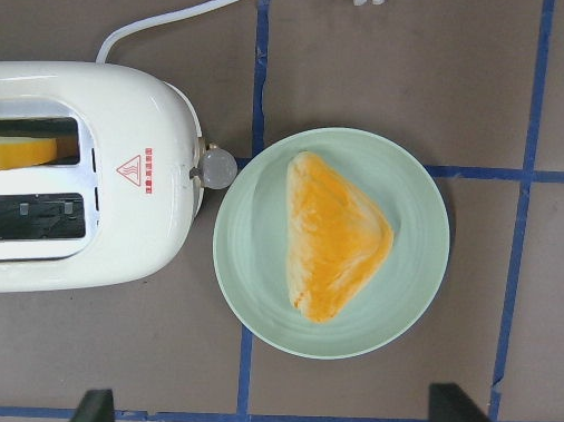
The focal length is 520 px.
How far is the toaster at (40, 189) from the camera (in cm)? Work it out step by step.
Actual size ≈ 12.7 cm
Edges: (40, 62), (40, 290)
Size in the image = 290 - 62 = 228 px
Distance = focal length * actual size / size in the image = 520 * 12.7 / 228 = 29.0 cm
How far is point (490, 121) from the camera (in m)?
0.442
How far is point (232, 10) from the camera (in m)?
0.425
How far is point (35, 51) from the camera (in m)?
0.428
